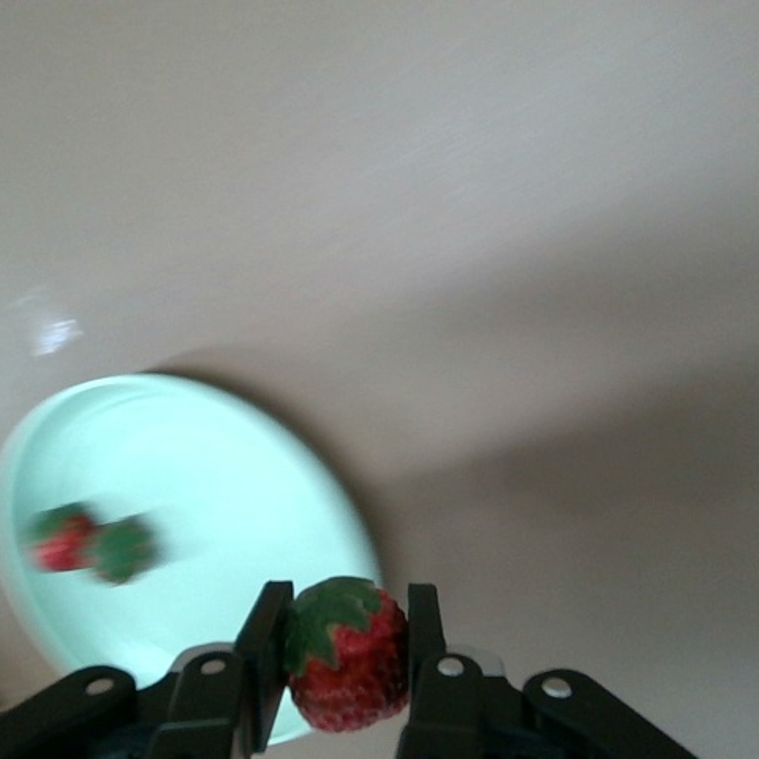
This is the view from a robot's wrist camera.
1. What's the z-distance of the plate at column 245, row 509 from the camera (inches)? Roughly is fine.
Somewhere near 11 inches.
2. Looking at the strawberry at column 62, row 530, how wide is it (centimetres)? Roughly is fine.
Probably around 3 centimetres.
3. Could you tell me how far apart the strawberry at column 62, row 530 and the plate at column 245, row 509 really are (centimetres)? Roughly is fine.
Roughly 10 centimetres in a straight line.
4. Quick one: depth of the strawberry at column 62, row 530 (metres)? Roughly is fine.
It's roughly 0.31 metres from the lens.
